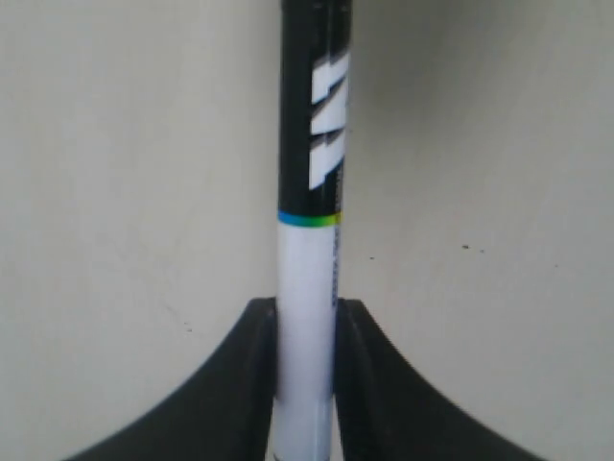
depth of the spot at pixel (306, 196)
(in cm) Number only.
10
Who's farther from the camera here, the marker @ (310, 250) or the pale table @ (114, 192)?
pale table
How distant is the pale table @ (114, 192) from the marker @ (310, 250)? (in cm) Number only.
12
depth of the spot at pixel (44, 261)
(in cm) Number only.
22
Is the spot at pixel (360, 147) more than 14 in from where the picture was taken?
Nope
